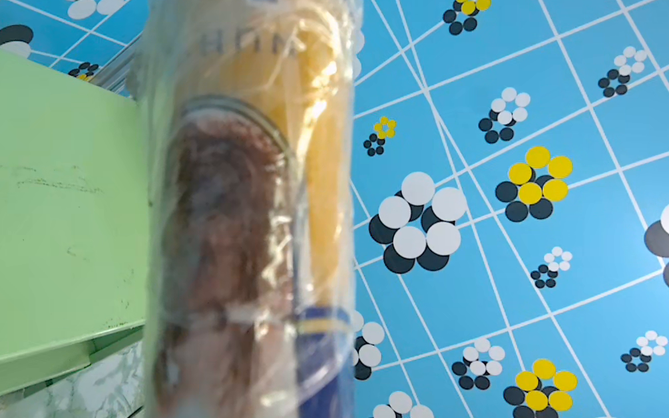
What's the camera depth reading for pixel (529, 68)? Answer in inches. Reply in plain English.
The distance from the camera to pixel (529, 68) comes out to 26.1 inches.
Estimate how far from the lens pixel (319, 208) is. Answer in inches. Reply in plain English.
From the lens, pixel (319, 208) is about 2.6 inches away.
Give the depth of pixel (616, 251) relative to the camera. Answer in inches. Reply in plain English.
The distance between the lens and pixel (616, 251) is 26.3 inches.
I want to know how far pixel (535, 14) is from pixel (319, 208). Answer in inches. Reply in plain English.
distance from pixel (535, 14) to pixel (319, 208) is roughly 27.0 inches
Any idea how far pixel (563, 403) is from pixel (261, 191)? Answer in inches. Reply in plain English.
Measured point to point, pixel (563, 403) and pixel (261, 191) are 29.9 inches apart.
